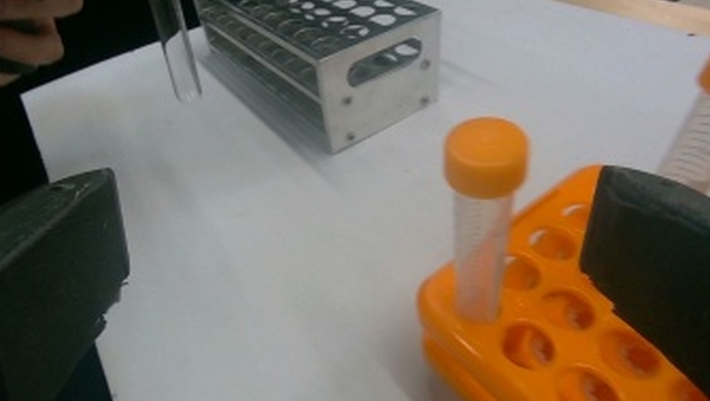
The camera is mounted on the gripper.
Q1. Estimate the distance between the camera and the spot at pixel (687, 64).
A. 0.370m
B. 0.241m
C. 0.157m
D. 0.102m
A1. A.

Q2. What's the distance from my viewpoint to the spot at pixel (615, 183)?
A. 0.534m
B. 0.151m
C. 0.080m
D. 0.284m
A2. C.

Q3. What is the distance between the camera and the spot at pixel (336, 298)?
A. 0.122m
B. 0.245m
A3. B.

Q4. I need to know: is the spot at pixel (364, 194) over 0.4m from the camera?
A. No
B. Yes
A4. A.

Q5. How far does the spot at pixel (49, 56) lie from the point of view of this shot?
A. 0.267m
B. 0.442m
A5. A.

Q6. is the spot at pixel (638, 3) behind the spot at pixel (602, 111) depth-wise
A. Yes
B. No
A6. A.

